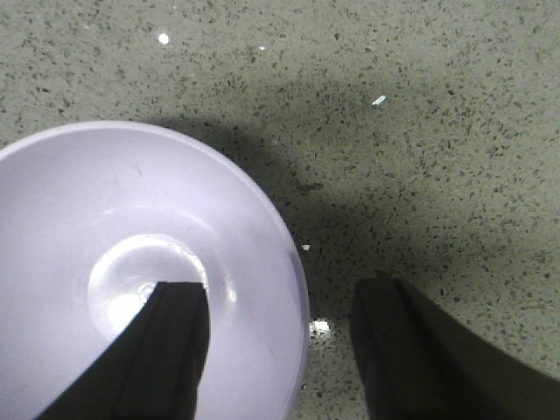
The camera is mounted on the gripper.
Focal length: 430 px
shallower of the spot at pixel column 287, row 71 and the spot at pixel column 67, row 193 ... the spot at pixel column 67, row 193
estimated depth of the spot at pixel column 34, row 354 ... 18 cm
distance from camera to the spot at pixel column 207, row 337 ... 11 cm
